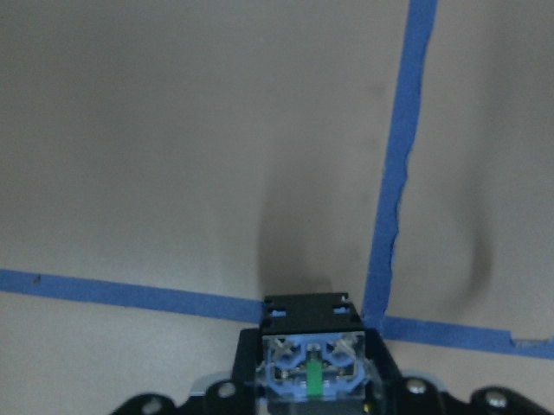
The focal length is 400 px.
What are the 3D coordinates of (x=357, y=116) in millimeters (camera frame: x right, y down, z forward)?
(30, -35, 151)

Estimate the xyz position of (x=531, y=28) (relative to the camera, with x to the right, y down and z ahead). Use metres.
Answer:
(0.091, -0.065, 0.143)

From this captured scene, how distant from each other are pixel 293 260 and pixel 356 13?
0.096 metres

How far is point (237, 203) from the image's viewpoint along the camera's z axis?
0.518ft

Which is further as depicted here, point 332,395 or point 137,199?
point 137,199

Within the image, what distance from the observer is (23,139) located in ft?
0.526

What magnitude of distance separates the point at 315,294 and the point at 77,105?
0.393 feet

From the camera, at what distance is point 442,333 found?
15.9 cm

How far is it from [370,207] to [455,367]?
0.243ft

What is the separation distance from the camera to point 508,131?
14.8 centimetres

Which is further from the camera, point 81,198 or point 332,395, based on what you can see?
point 81,198

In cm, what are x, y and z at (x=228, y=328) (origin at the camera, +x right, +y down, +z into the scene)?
(-2.0, 4.9, 16.5)

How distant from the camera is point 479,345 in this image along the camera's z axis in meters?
0.159

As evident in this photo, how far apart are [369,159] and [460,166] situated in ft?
0.112

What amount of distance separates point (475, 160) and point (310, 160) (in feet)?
0.203

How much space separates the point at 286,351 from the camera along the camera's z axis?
13.2 centimetres

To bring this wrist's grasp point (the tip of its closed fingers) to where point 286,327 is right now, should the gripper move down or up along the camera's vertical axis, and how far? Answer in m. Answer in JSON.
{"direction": "up", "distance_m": 0.018}

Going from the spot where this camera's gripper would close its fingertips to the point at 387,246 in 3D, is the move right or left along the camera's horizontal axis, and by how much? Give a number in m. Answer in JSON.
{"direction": "right", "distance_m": 0.030}

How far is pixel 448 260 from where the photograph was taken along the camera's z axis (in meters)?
0.156

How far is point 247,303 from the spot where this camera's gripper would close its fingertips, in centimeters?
3.1

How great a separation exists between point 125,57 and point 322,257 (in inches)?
4.26

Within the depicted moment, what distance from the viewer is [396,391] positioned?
111mm

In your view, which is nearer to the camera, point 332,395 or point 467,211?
point 332,395

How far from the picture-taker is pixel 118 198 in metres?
0.161

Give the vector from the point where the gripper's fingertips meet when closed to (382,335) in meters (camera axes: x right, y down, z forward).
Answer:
(0.029, -0.007, 0.001)
